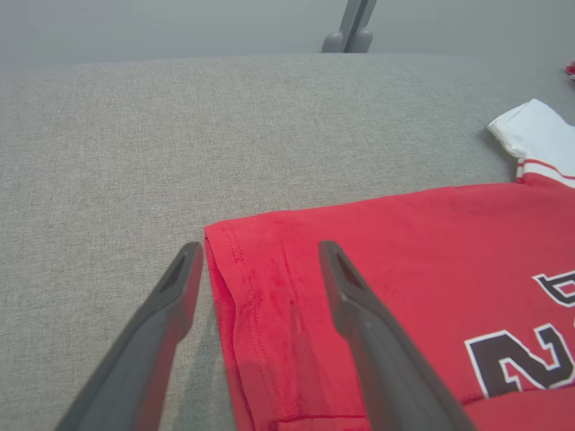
If you stretched a string from point column 47, row 273 straight to point column 358, row 117, how long would it be (cm)? 27.3 centimetres
Find the distance between point column 399, row 123 and the camera. In cm, please. 28.3 centimetres
Estimate how far from the lens point column 224, row 173 is. In cm, please. 22.5 centimetres
What's the depth to point column 213, row 327 (cm)? 16.7 centimetres
Work out how far point column 47, row 273 is from the camera's viewpoint. In cm, please. 16.8 centimetres
